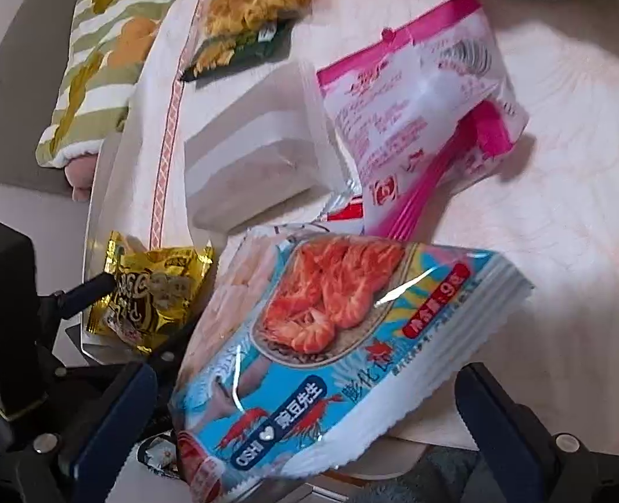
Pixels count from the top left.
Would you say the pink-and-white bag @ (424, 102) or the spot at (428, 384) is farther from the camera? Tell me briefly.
My answer is the pink-and-white bag @ (424, 102).

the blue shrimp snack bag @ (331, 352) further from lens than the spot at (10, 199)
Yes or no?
No

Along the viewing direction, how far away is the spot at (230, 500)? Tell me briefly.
2.9 inches, roughly.

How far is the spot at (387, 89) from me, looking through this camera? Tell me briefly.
Depth: 4.6 inches.

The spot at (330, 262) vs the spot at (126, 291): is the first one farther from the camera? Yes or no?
No

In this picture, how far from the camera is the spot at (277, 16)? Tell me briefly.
Somewhere near 8.0 inches.

